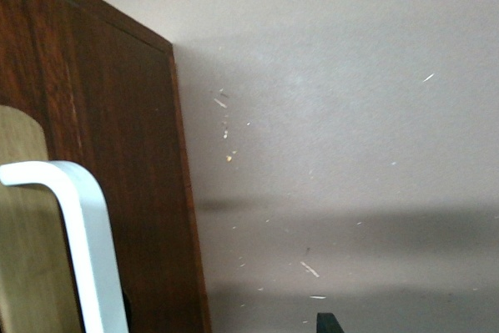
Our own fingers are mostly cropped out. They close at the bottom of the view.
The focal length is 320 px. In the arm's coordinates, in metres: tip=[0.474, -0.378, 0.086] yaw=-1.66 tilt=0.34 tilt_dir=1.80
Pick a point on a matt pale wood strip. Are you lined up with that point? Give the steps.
Matt pale wood strip: pixel (17, 217)
Spot straight below the gripper: (267, 260)
Offset right in the picture ≈ -0.056 m
Offset up in the picture ≈ 0.066 m
Picture right, in the arm's axes = (cos(yaw), sin(yaw)) = (cos(-1.66), sin(-1.66)) = (-0.089, -0.996)
Picture up, in the arm's axes = (-sin(yaw), cos(yaw)) = (0.996, -0.089)
Move = offset right × picture right + offset up × picture up = -0.056 × (-0.089, -0.996) + 0.066 × (0.996, -0.089) = (0.071, 0.050) m
New position = tip + move = (0.474, -0.378) + (0.071, 0.050) = (0.545, -0.328) m
Length of the move = √(0.071² + 0.050²) = 0.087 m
Lined up (within 0.02 m)? 0.087 ≥ 0.02, so no
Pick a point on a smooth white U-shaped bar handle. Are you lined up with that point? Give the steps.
Smooth white U-shaped bar handle: pixel (77, 189)
Spot straight below the gripper: (267, 260)
Offset right in the picture ≈ -0.029 m
Offset up in the picture ≈ 0.078 m
Picture right, in the arm's axes = (cos(yaw), sin(yaw)) = (cos(-1.66), sin(-1.66)) = (-0.089, -0.996)
Picture up, in the arm's axes = (-sin(yaw), cos(yaw)) = (0.996, -0.089)
Move = offset right × picture right + offset up × picture up = -0.029 × (-0.089, -0.996) + 0.078 × (0.996, -0.089) = (0.080, 0.022) m
New position = tip + move = (0.474, -0.378) + (0.080, 0.022) = (0.554, -0.356) m
Length of the move = √(0.080² + 0.022²) = 0.083 m
Lined up (within 0.02 m)? 0.083 ≥ 0.02, so no
